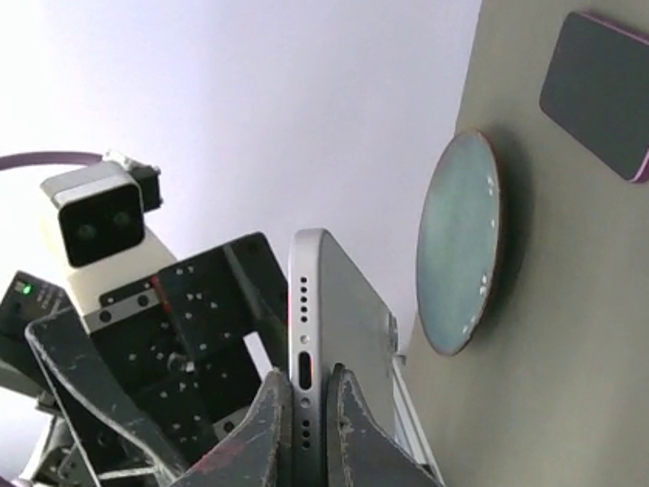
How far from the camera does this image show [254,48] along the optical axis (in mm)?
679

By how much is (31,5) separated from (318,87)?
1.009 ft

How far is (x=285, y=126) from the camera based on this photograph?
2.332 ft

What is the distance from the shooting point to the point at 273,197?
74.0cm

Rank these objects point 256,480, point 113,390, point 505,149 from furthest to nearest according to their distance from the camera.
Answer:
point 505,149
point 113,390
point 256,480

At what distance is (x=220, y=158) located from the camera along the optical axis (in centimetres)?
71.9

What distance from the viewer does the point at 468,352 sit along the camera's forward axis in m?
0.576

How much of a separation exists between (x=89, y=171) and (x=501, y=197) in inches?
12.39

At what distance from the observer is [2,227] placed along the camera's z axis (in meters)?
0.705

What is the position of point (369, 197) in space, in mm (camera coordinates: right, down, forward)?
(55, -54, 747)

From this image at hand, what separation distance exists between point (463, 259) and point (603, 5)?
0.251 meters

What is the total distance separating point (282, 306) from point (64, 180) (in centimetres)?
12.1

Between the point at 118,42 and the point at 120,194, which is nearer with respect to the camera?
the point at 120,194

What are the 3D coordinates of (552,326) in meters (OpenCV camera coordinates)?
(0.163, 0.059, 0.428)

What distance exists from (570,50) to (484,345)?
25.2 cm

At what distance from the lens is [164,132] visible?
70.4 centimetres

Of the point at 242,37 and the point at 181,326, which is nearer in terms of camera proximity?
the point at 181,326

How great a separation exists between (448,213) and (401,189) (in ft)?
0.401

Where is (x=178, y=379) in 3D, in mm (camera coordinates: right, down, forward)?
(-69, 65, 285)

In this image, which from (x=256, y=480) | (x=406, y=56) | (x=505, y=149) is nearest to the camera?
(x=256, y=480)

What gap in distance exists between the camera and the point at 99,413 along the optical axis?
9.74 inches

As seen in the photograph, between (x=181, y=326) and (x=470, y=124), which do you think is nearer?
(x=181, y=326)

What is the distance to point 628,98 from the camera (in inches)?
14.16
